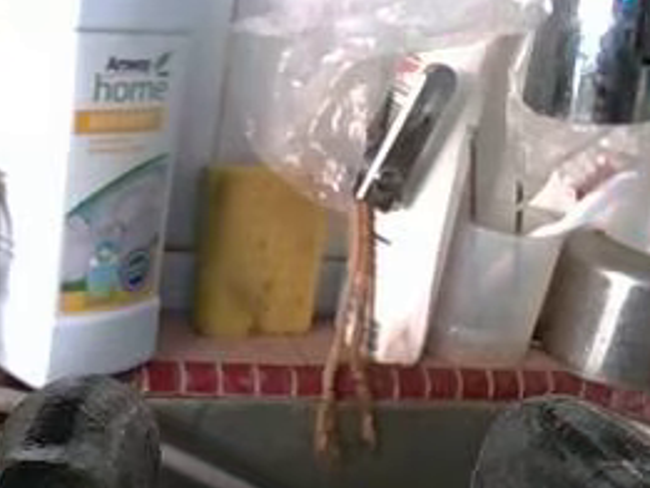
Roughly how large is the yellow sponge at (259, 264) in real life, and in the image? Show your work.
Actual size ~ 9.0 cm
Edge pixels: (254, 331), (268, 170)
Apparent size = sqrt((268 - 254)**2 + (331 - 170)**2) = 162 px
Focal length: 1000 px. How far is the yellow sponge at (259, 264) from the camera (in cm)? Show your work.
Depth = focal length * actual size / apparent size = 1000 * 9.0 / 162 = 55.6 cm
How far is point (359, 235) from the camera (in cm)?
53.1
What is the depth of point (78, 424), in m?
0.09
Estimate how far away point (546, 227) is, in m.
0.55
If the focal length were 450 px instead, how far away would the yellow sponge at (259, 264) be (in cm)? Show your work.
Depth = focal length * actual size / apparent size = 450 * 9.0 / 162 = 25.0 cm
